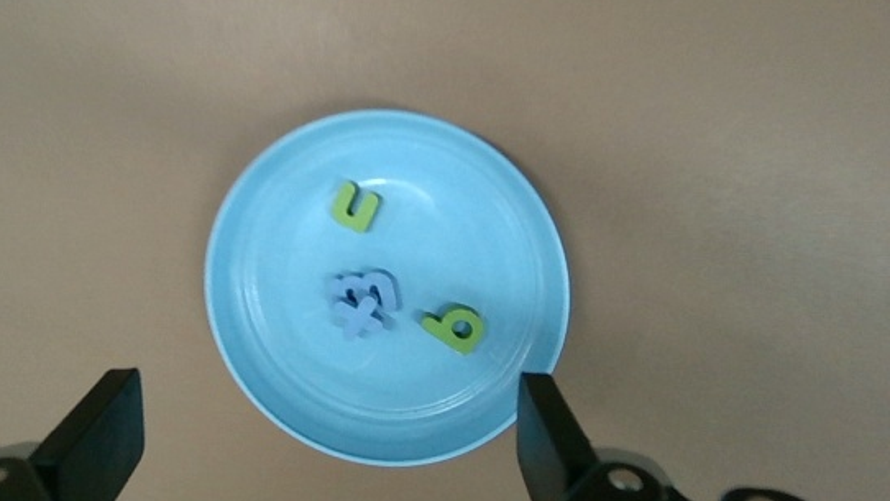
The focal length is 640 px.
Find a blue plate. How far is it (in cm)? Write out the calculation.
Position in the image: (465, 235)
Opposite edges: (281, 427), (490, 147)
Span in the image = sqrt((490 - 281)^2 + (427 - 147)^2) = 349 px
Physical span ≈ 19.7 cm
Depth = focal length * physical span / span in the image = 640 * 19.7 / 349 = 36.1 cm
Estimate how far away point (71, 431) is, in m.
0.120
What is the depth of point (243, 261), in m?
0.362
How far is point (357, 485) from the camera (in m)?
0.386
